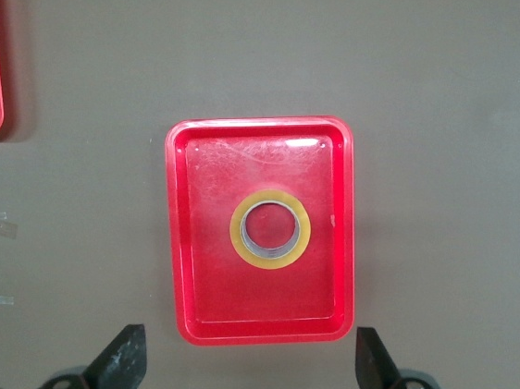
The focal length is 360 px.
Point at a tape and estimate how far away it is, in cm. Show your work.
Position in the image: (282, 255)
Opposite edges: (229, 229), (310, 229)
Size in the image = 310 - 229 = 81 px
Real size ≈ 11.3 cm
Distance = focal length × real size / size in the image = 360 × 11.3 / 81 = 50.2 cm
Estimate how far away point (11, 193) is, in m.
0.533
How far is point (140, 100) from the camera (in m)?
0.522
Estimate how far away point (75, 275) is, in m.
0.549
